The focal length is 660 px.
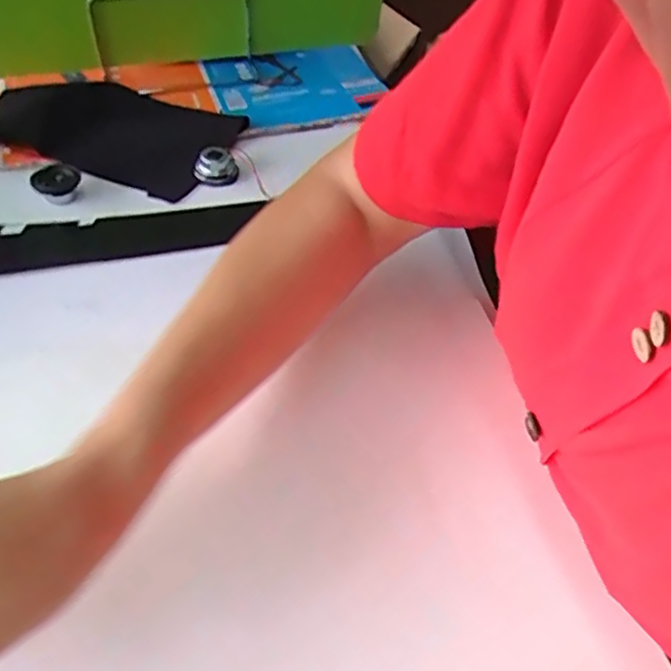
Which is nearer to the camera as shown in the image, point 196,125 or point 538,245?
point 538,245

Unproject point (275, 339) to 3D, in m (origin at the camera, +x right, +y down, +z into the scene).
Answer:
(-0.032, 0.002, 0.344)

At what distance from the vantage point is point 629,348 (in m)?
0.244

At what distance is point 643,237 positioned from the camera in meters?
0.238

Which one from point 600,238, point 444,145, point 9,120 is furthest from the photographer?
point 9,120

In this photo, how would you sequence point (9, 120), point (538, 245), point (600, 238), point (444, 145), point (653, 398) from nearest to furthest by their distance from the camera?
point (653, 398), point (600, 238), point (538, 245), point (444, 145), point (9, 120)

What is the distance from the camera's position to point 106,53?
0.656 meters

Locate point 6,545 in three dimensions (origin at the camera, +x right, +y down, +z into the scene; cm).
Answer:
(-11.4, 7.2, 22.6)

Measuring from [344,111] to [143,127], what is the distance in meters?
0.188

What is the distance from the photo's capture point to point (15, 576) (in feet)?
0.744

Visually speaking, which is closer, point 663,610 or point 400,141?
point 663,610

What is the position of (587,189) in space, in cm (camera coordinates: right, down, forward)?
(10.0, -5.8, 26.1)

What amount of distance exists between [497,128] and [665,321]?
5.05 inches

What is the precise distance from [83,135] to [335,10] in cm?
28.5

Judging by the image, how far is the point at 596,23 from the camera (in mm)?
257

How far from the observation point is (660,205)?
232 mm

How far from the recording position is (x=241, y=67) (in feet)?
2.257

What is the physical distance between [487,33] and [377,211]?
0.113m

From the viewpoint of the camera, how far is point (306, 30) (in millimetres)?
680

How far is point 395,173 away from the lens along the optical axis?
0.348 m

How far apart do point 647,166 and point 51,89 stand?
1.814 feet

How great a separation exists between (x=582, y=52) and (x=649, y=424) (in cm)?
14.9

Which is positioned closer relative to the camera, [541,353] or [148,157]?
[541,353]
